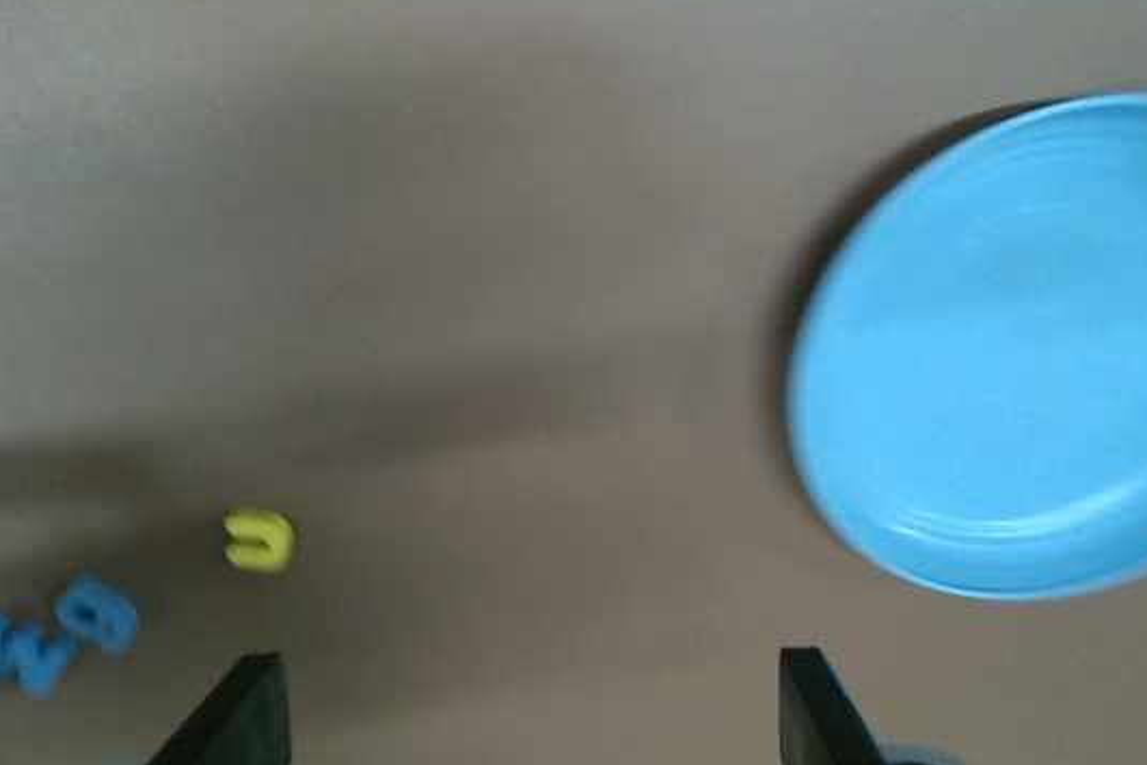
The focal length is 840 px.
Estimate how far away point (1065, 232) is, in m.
0.30
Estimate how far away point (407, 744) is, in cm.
40.0
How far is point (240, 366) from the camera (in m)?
0.32
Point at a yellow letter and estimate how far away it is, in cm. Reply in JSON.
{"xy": [258, 539], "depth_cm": 35.3}
